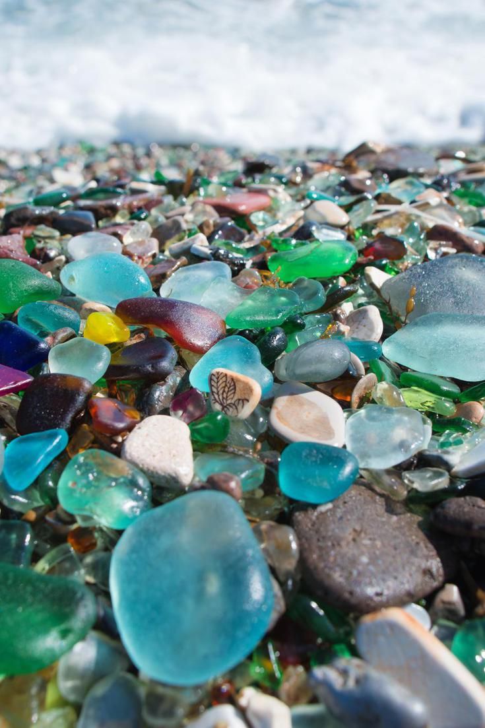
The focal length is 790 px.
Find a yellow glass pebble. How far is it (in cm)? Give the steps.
Location: (105, 329)
Endpoints: (86, 325), (129, 332)
Size in pixels = √((129 − 86)² + (332 − 325)²) = 44 px
Real size ≈ 1.2 cm
Distance from the camera = focal length × real size ÷ size in pixels = 790 × 1.2 ÷ 44 = 21.5 cm
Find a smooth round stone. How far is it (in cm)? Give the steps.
Location: (190, 588)
Endpoints: (181, 684), (200, 492)
Size in pixels = √((200 − 181)² + (684 − 492)²) = 193 px
Real size ≈ 3.7 cm
Distance from the camera = focal length × real size ÷ size in pixels = 790 × 3.7 ÷ 193 = 15.1 cm
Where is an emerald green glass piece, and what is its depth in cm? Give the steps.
Location: (314, 261)
Endpoints: (268, 267), (357, 253)
Size in pixels = √((357 − 268)² + (267 − 253)²) = 90 px
Real size ≈ 2.9 cm
Distance from the camera = focal length × real size ÷ size in pixels = 790 × 2.9 ÷ 90 = 25.5 cm
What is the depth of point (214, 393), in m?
0.193
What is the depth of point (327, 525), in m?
0.169
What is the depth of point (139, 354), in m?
0.205
